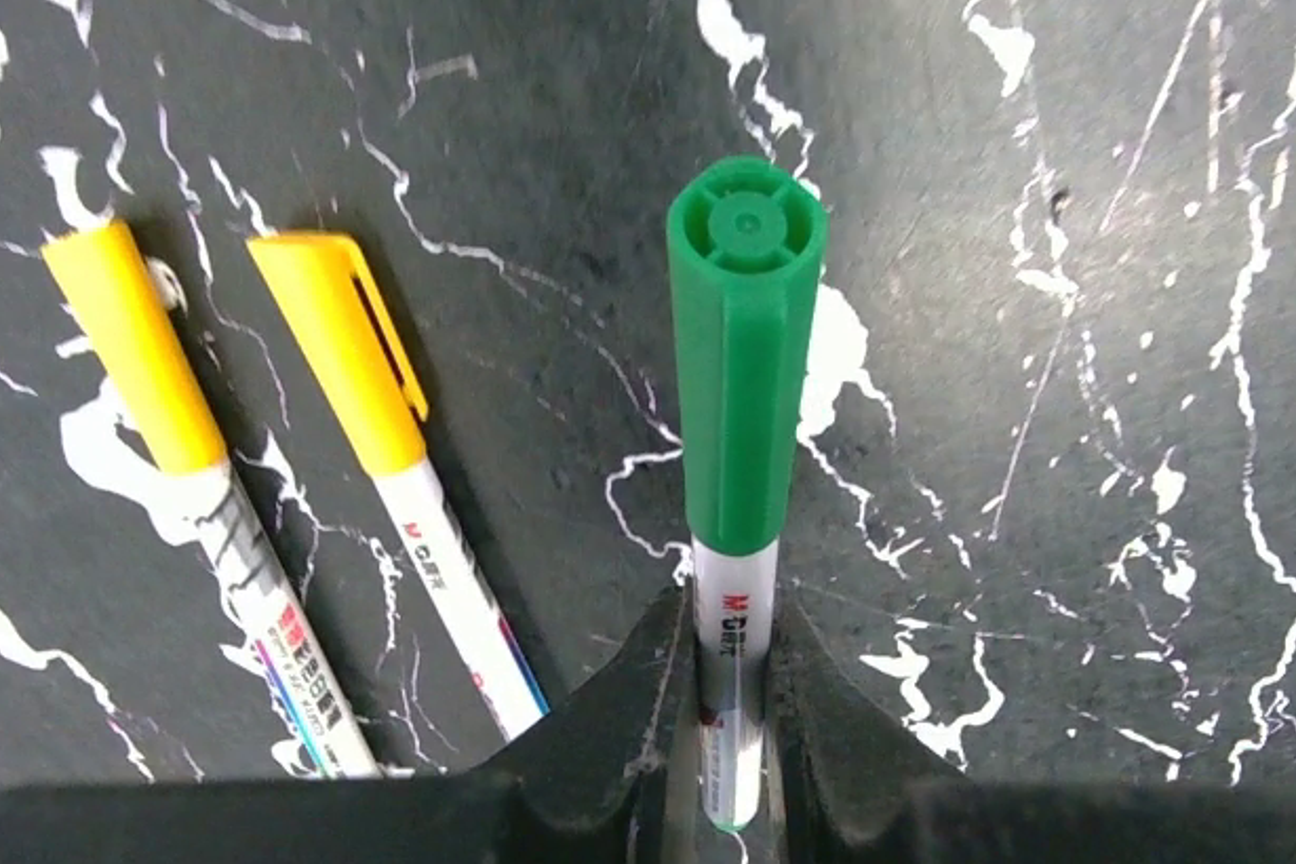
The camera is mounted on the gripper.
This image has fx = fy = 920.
**What's the overall length of the yellow-orange cap @ 133,344, in cm?**
around 4.1 cm

**how wide the yellow-orange cap @ 133,344 is, in cm?**
around 1.2 cm

**Which is farther from the spot the photo was taken from, the pen @ 734,639 or the green cap @ 744,355?**
the pen

